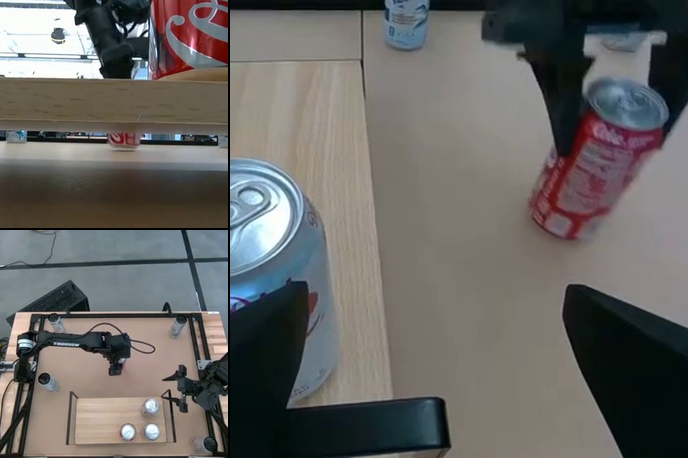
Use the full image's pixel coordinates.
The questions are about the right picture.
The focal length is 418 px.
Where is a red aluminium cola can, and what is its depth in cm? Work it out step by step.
Position in the image: (597, 155)
Edge pixels: (557, 236), (642, 84)
Apparent span = √((642 - 557)² + (236 - 84)²) = 174 px
Actual span ≈ 12.9 cm
Depth = focal length · actual span / apparent span = 418 · 12.9 / 174 = 31.0 cm
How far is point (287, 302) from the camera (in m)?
0.091
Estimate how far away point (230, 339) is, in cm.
7.2
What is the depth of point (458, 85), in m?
0.510
